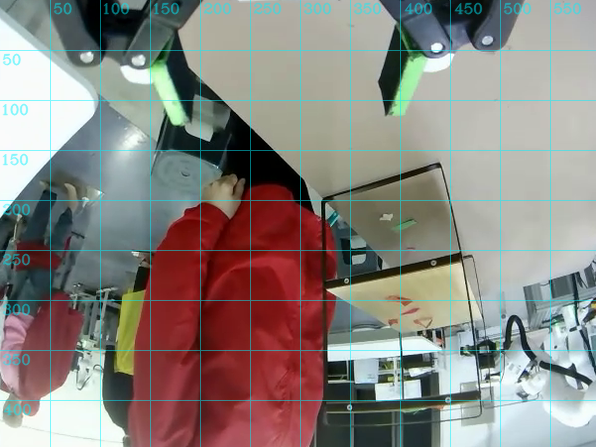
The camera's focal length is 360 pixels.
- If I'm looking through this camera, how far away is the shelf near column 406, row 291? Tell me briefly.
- Looks like 53.8 cm.
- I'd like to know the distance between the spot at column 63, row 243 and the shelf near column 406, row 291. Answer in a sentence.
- That's roughly 219.9 cm.
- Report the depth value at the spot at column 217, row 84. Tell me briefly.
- Estimated at 39.7 cm.
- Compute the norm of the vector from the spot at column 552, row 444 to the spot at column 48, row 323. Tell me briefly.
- Estimated: 678.7 cm.
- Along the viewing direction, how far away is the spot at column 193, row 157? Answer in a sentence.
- I'd say 120.0 cm.
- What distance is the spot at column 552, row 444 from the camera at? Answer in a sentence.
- The depth is 390.7 cm.
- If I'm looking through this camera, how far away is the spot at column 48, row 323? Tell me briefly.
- 167.7 cm, roughly.
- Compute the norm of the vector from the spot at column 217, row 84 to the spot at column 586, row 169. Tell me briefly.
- Just about 63.2 cm.
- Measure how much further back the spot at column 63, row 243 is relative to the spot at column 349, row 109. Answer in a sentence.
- I'd say 152.6 cm.
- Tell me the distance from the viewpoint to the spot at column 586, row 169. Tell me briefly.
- 49.0 cm or so.
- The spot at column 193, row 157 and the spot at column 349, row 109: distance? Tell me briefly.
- Around 88.8 cm, point to point.
